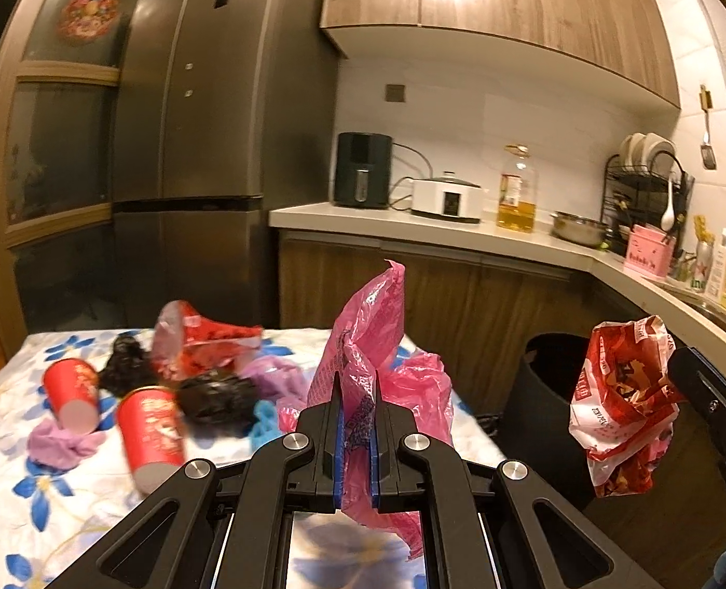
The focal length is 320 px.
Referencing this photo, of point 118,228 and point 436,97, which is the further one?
point 436,97

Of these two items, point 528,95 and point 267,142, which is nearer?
point 267,142

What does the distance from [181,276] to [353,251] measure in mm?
576

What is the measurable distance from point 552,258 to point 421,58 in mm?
1051

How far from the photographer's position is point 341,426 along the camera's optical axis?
3.27 inches

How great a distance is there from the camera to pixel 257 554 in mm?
38

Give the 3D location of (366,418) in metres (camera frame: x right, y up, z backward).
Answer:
(0.001, -0.039, -0.094)

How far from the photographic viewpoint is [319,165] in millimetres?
1244

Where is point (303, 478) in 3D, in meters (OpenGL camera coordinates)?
(-0.014, -0.043, -0.064)

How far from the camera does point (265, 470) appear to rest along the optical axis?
0.062 metres

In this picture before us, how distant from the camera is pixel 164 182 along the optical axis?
83.4 centimetres

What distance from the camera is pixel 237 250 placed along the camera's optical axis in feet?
2.809

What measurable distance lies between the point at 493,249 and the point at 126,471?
0.900 metres

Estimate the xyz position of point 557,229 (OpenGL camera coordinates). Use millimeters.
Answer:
(803, 274, -1115)

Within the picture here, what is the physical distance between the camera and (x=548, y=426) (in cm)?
28.3

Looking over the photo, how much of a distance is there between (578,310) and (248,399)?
0.945m

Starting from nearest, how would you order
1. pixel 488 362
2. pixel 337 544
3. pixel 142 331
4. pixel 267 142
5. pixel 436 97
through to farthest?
1. pixel 337 544
2. pixel 142 331
3. pixel 267 142
4. pixel 488 362
5. pixel 436 97

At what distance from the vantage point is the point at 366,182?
43.83 inches

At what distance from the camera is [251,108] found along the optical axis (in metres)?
0.711

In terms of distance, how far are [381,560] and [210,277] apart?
91.2cm

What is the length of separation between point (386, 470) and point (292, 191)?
1.087 meters

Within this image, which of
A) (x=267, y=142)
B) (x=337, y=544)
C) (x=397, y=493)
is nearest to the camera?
(x=397, y=493)

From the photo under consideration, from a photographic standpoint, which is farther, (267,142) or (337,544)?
(267,142)
